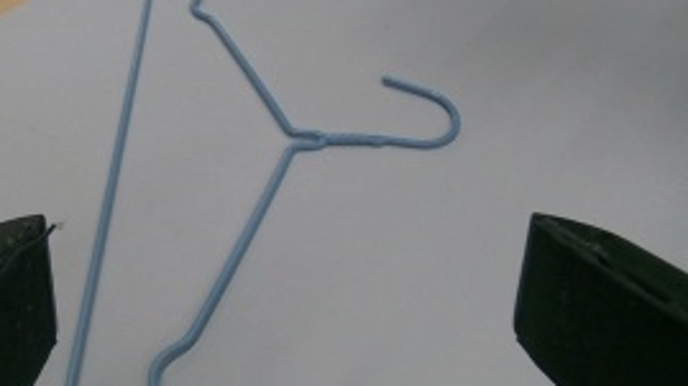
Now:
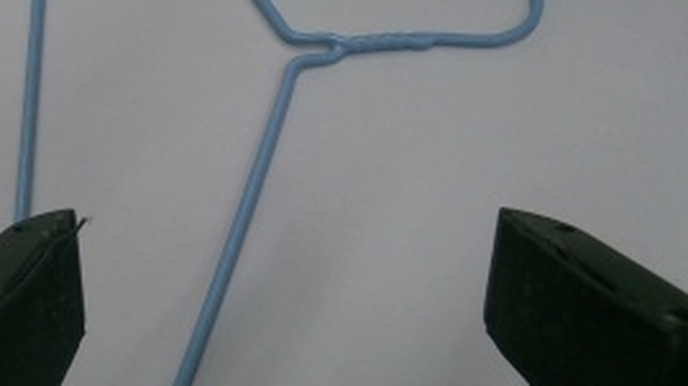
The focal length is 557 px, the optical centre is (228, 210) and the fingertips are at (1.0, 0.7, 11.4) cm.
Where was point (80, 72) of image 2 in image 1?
[150, 143]
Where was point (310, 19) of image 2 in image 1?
[306, 122]
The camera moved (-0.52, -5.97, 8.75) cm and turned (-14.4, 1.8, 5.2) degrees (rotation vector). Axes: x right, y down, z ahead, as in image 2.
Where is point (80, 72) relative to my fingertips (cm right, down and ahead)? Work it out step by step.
In image 1: (150, 143)
Lens distortion: small
With the camera's turn undone = (150, 143) rotated by (14.4, -1.8, -5.2) degrees = (114, 2)
Parallax in y = 2 - 72 = -70 px
Pixels from centre = 2 - 210 = -208 px
Depth = (focal length * move down - pixels from centre * move ahead) / parallax = (557 * (-5.97) - (-208) * 8.75) / (-70) = (-3325.29 - (-1820)) / (-70) = -1505.29 / (-70) = 21.5 cm
Right of the camera = (x - centre x) * depth / focal length = (80 - 228) * 21.5 / 557 = -5.7 cm
Down from the camera = (y - centre y) * depth / focal length = (72 - 210) * 21.5 / 557 = -5.3 cm
Offset = (right, down, depth) - fingertips = (-5.7, -5.3, 21.5) - (1.0, 0.7, 11.4) = (-6.7, -6.0, 10.1) cm
Would the fingertips close on that exact spot? no
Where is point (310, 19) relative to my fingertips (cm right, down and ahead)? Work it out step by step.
In image 1: (306, 122)
Lens distortion: small
With the camera's turn undone = (306, 122) rotated by (14.4, -1.8, -5.2) degrees = (278, -37)
Parallax in y = -37 - 19 = -56 px
Pixels from centre = -37 - 210 = -247 px
Depth = (focal length * move down - pixels from centre * move ahead) / parallax = (557 * (-5.97) - (-247) * 8.75) / (-56) = (-3325.29 - (-2161.25)) / (-56) = -1164.04 / (-56) = 20.8 cm
Right of the camera = (x - centre x) * depth / focal length = (310 - 228) * 20.8 / 557 = 3.1 cm
Down from the camera = (y - centre y) * depth / focal length = (19 - 210) * 20.8 / 557 = -7.1 cm
Offset = (right, down, depth) - fingertips = (3.1, -7.1, 20.8) - (1.0, 0.7, 11.4) = (2.1, -7.8, 9.4) cm
Would the fingertips close on that exact spot? no
